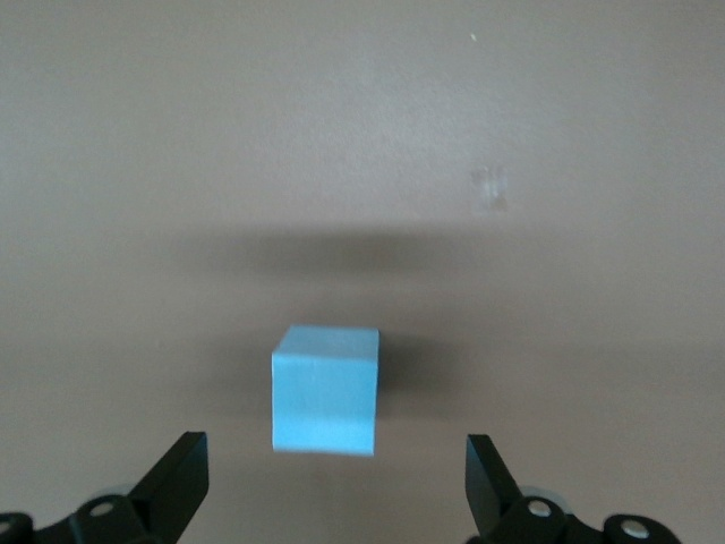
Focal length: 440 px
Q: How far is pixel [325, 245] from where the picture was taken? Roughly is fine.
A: Maybe 29 cm.
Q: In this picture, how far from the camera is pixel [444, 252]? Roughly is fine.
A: I'd estimate 29 cm.
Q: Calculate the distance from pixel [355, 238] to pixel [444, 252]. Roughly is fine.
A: 6 cm or so.
